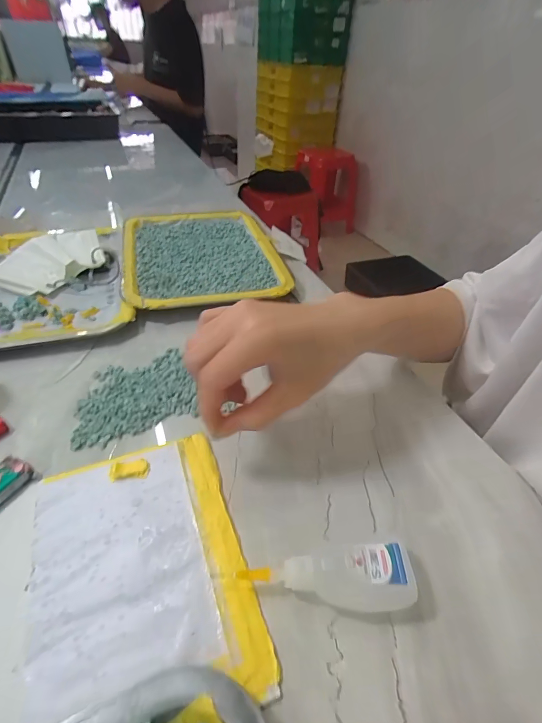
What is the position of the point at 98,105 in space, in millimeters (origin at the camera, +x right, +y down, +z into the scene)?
(-612, -905, 1292)

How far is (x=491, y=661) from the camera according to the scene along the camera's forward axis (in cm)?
17.9

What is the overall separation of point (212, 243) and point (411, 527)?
432 millimetres

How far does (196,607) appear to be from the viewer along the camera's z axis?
0.614ft

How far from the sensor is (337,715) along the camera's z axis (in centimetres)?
16.1

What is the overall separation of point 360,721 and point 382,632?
0.037 metres

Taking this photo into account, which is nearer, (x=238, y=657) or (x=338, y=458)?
(x=238, y=657)

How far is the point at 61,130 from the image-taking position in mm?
1100

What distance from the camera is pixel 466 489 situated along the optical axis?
0.825ft

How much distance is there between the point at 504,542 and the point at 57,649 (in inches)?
9.80

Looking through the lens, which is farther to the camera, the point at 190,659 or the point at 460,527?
the point at 460,527

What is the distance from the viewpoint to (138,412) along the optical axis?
11.00 inches

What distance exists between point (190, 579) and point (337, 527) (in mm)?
90

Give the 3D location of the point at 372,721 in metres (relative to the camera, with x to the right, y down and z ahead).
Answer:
(0.045, 0.158, 0.160)

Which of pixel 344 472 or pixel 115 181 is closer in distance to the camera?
pixel 344 472

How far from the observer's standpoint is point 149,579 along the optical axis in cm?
19.6

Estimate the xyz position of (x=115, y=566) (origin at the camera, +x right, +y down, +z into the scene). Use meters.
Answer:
(-0.085, 0.112, 0.200)

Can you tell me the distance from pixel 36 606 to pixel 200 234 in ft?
1.540

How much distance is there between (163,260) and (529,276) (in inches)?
15.33

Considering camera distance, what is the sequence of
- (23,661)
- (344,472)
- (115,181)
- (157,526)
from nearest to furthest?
(23,661), (157,526), (344,472), (115,181)

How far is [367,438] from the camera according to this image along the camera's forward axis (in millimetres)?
276

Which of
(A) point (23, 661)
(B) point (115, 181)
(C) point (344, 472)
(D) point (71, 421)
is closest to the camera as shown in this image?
(A) point (23, 661)

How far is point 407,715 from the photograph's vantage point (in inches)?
6.37
